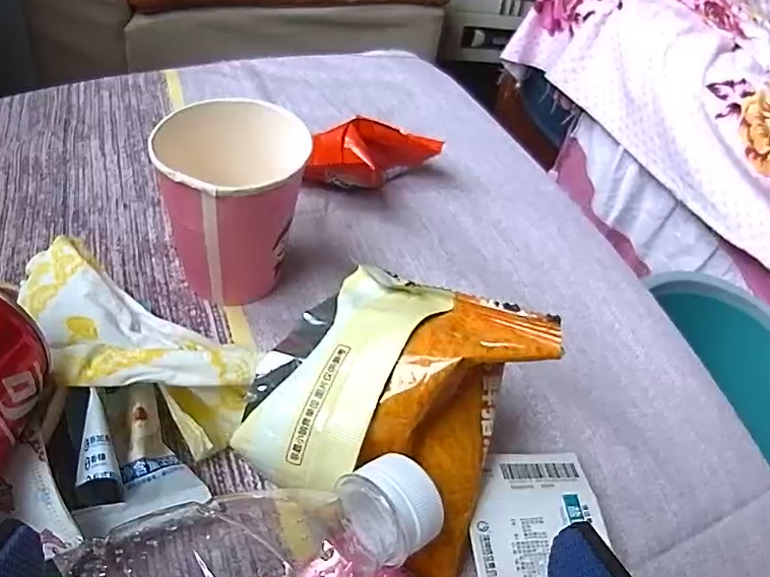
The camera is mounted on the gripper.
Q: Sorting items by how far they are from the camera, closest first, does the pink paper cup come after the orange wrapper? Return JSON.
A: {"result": "no"}
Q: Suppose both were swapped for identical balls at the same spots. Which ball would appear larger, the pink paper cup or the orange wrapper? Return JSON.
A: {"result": "the pink paper cup"}
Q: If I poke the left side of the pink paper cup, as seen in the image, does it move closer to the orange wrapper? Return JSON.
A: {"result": "yes"}
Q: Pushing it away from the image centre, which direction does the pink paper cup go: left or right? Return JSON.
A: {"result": "left"}
